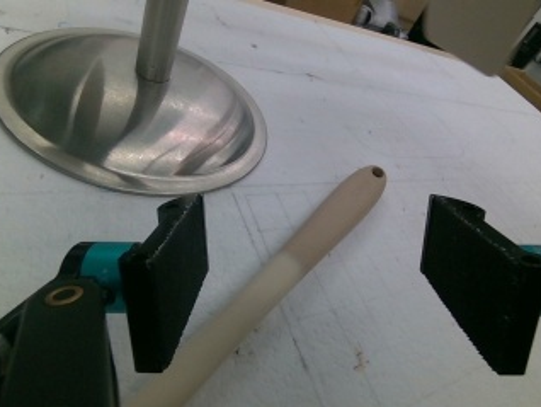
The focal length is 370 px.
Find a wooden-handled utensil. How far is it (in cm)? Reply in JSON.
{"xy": [295, 259], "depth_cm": 16.0}
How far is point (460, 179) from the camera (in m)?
0.306
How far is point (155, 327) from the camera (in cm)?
7.0
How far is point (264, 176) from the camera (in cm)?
21.0
